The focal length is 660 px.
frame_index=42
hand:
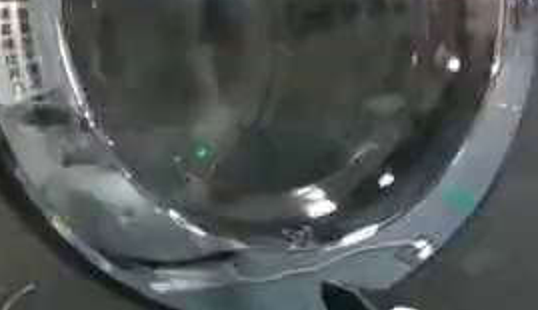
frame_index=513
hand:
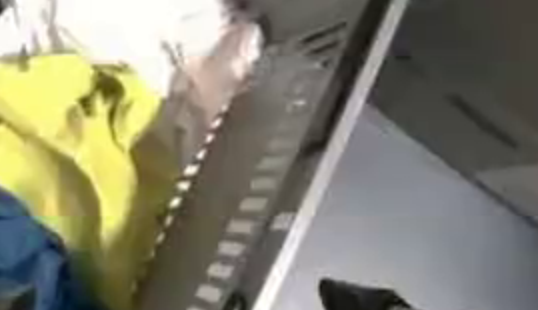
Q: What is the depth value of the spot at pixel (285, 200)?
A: Close to 41.4cm.
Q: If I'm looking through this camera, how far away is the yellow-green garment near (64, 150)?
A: 45.6cm.
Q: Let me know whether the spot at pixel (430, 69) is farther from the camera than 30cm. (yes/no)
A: Yes
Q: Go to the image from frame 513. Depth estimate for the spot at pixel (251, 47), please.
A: Around 56.5cm.
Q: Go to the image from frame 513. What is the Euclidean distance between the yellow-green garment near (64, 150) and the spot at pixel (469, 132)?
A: The distance is about 38.7cm.
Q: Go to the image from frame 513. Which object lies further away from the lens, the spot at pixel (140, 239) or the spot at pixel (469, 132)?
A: It would be the spot at pixel (469, 132).
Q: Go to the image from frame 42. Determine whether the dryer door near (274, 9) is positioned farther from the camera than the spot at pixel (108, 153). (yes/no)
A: Yes
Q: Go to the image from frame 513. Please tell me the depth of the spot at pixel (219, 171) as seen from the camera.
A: The depth is 51.2cm.
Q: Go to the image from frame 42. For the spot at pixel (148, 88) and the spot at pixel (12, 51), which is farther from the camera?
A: The spot at pixel (148, 88) is further away.
